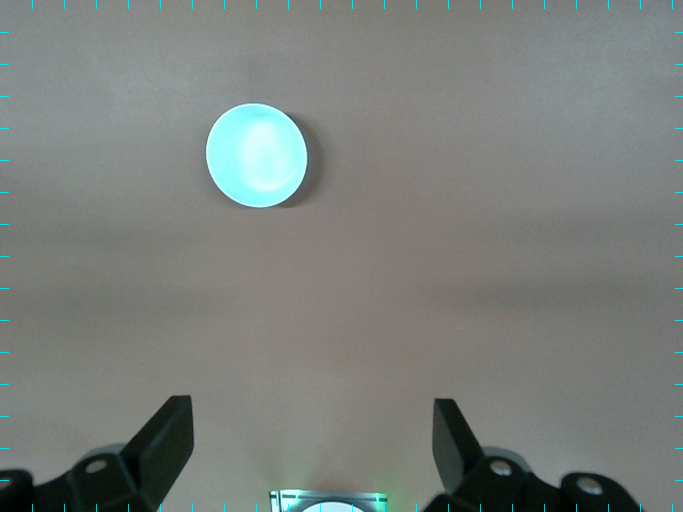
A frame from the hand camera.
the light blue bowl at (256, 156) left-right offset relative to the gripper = 9.7 cm left
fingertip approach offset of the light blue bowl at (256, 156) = 38.3 cm
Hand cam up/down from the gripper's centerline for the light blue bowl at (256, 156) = up
